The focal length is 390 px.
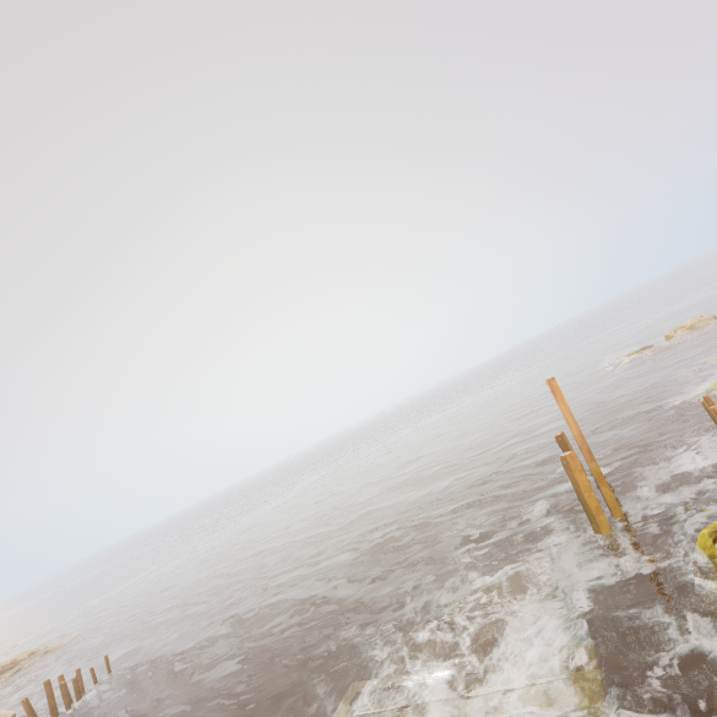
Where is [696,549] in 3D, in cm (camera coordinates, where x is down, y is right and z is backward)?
(488, 858, -962)

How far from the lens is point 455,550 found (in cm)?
1878

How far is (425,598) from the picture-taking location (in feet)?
51.9

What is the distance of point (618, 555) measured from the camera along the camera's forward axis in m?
12.3

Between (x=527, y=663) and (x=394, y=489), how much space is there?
99.3 feet

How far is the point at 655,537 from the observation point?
1254 cm

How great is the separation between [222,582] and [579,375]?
48.8 m

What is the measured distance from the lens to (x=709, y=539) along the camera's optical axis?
9.14 m

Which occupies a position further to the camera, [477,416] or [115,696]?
[477,416]

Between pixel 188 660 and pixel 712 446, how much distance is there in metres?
28.4

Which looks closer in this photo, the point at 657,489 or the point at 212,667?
the point at 657,489

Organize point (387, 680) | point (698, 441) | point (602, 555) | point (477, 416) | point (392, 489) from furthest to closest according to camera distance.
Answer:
point (477, 416), point (392, 489), point (698, 441), point (602, 555), point (387, 680)

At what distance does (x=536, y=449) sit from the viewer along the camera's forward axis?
28704 millimetres

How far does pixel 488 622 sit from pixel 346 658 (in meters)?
6.13

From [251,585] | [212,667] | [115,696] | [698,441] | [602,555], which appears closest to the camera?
[602,555]

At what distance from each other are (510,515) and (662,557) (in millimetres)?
8509

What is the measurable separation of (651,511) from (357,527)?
22212 millimetres

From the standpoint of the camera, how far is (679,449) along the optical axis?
58.0 ft

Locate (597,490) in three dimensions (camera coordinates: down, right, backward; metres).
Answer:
(6.17, 11.03, -17.65)

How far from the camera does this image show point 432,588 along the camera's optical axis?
1635 cm

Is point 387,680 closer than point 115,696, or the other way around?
point 387,680

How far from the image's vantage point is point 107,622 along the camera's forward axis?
42.8m

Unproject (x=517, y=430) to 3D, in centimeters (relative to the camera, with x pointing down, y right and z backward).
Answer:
(720, 1558, -3765)
